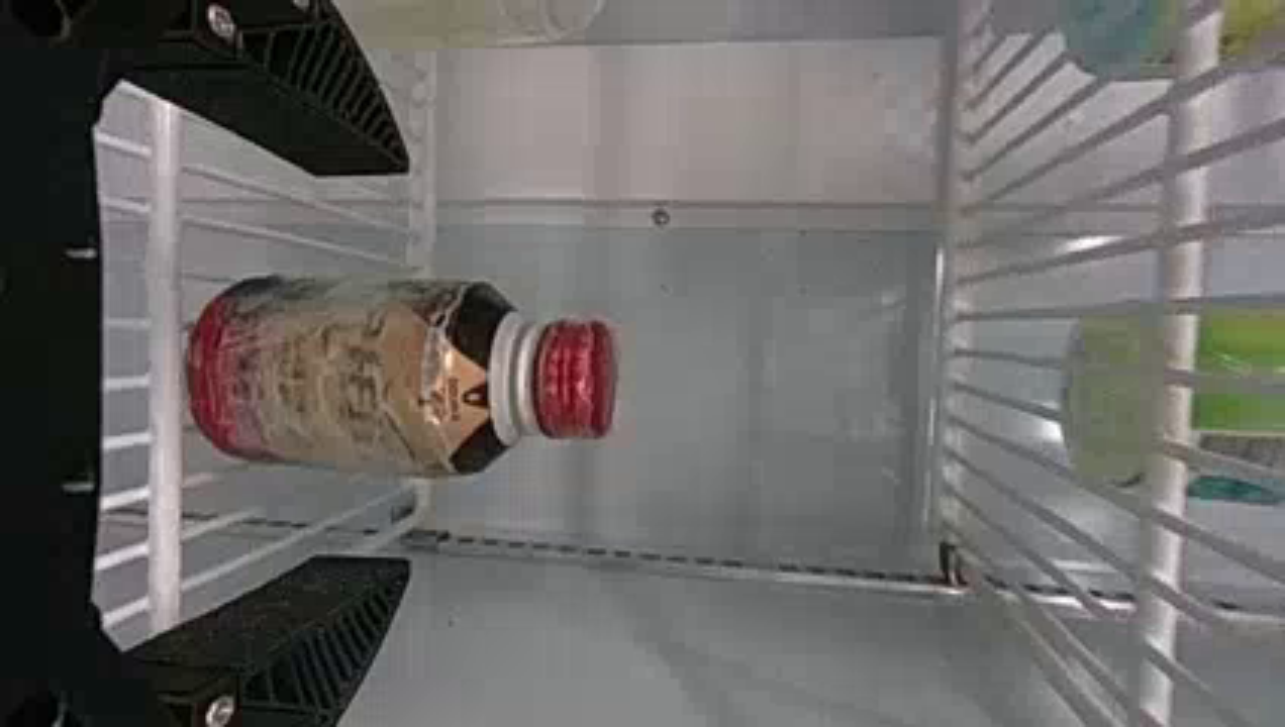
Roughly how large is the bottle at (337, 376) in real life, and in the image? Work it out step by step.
True size ~ 13.1 cm
Edges: (188, 372), (612, 384)
Size in the image = sqrt((612 - 188)**2 + (384 - 372)**2) = 424 px
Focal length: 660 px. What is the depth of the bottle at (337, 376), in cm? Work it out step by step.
Depth = focal length * true size / size in the image = 660 * 13.1 / 424 = 20.4 cm
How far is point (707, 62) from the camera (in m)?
0.347
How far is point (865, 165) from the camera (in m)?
0.338
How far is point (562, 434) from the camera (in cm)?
20.2
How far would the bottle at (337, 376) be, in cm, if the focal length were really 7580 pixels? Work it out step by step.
Depth = focal length * true size / size in the image = 7580 * 13.1 / 424 = 234.2 cm
